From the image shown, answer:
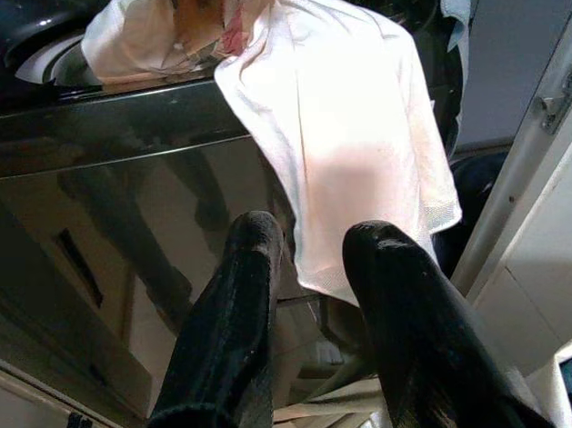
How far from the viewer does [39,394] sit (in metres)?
0.52

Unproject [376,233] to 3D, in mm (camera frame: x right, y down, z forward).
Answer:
(22, 5, 87)

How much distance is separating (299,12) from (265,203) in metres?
0.19

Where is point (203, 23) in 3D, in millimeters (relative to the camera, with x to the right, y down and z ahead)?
(-71, -164, 311)

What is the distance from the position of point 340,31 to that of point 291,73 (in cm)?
5.4

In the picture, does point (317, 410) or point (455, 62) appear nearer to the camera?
point (455, 62)

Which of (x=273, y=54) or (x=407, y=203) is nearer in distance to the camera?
(x=273, y=54)

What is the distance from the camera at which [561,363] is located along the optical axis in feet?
0.80

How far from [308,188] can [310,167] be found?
0.02 meters

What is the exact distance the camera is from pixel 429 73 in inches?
13.66

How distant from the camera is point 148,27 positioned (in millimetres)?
309

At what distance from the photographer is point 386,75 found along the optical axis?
316 mm

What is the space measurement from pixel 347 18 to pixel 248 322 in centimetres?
30.8

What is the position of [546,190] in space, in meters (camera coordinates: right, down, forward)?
(0.255, -0.023, 0.354)

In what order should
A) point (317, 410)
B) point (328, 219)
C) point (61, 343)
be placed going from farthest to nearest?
point (317, 410) > point (61, 343) > point (328, 219)

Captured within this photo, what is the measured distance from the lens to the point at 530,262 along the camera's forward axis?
1.292ft

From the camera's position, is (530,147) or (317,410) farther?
(317,410)

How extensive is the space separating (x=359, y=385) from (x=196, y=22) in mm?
806

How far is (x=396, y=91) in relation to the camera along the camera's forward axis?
322 millimetres

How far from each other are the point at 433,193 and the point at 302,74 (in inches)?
7.98

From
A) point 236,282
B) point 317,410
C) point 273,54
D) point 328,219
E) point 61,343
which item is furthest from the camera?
point 317,410

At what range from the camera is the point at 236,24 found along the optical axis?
30.4cm

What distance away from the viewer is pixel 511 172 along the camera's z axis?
1.282ft
